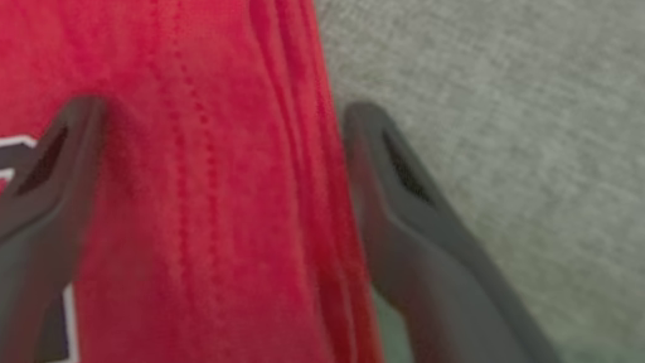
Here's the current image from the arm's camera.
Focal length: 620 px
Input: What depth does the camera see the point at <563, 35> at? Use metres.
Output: 0.118m from the camera.
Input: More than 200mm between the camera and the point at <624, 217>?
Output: No.
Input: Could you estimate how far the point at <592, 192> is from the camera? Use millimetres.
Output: Roughly 120mm.
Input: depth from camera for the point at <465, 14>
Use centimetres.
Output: The camera is 11.4cm from the point at <465, 14>.
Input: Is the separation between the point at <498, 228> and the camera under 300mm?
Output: Yes.
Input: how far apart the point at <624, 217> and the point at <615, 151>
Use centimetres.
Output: They're about 1.2cm apart.
